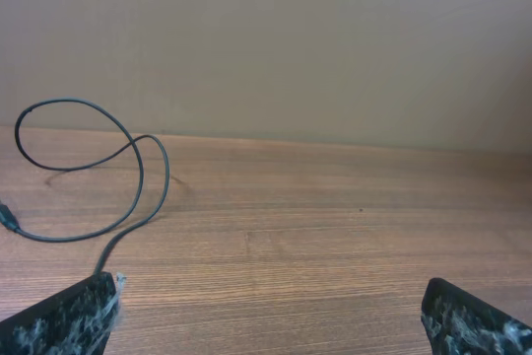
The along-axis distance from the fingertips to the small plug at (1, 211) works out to 21.1 cm.
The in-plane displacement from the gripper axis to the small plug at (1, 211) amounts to 28.6 cm to the left and 10.5 cm down.
